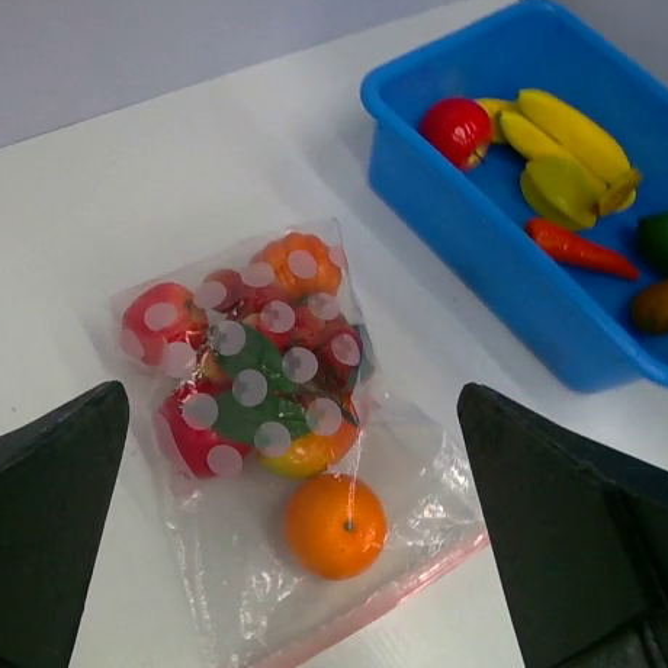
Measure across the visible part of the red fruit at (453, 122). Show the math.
Real size ≈ 7.5 cm
Endpoints: (436, 104), (484, 153)
Size in pixels = √((484 − 436)² + (153 − 104)²) = 69 px
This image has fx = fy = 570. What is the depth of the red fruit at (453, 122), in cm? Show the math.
Distance from the camera = focal length × real size / size in pixels = 570 × 7.5 / 69 = 62.0 cm
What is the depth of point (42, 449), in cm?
9.9
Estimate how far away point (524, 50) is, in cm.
65.7
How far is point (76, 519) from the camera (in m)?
0.114
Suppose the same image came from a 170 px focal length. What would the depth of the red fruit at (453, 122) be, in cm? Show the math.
Distance from the camera = focal length × real size / size in pixels = 170 × 7.5 / 69 = 18.5 cm
